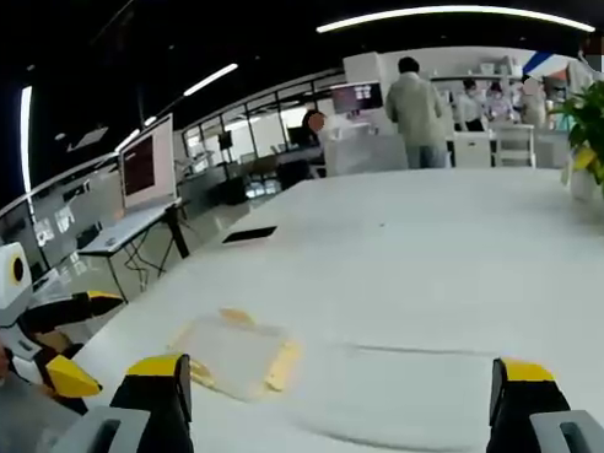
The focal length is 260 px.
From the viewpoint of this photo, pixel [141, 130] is 75 centimetres away.
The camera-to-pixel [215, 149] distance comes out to 561 centimetres.
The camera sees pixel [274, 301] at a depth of 38 centimetres.
